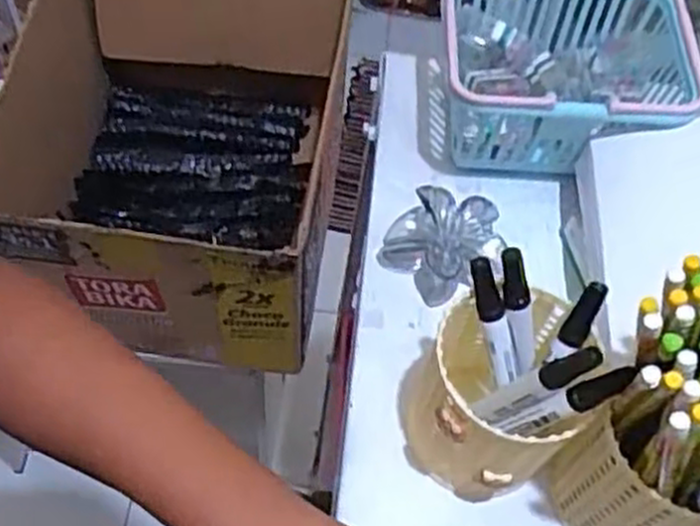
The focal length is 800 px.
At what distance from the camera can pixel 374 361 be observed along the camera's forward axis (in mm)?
490

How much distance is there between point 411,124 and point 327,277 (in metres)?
1.07

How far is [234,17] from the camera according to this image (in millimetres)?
913

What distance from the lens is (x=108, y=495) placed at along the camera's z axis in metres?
1.51

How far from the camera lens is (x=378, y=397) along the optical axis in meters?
0.48

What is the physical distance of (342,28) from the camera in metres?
0.92

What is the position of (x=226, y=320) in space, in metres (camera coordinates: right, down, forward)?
(-0.126, 0.058, 0.797)

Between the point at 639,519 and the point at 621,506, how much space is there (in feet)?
0.03

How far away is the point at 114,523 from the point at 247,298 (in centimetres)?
94.2

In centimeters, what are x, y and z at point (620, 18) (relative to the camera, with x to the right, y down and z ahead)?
(18.9, -17.1, 59.2)

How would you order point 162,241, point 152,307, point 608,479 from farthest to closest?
point 152,307
point 162,241
point 608,479

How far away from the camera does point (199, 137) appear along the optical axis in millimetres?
985

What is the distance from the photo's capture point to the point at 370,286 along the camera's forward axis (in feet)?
1.71

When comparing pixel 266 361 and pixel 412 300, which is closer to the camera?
pixel 412 300

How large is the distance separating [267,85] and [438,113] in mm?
454

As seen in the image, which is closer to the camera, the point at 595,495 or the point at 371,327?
the point at 595,495

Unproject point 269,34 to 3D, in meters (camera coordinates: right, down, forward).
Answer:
(-0.094, -0.259, 0.929)

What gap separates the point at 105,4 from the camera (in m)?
0.90

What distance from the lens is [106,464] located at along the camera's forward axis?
40.9 cm

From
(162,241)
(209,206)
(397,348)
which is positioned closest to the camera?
(397,348)

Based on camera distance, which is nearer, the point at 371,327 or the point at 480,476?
the point at 480,476

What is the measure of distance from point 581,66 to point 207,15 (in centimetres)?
48.4

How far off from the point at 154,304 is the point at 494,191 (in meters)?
0.37
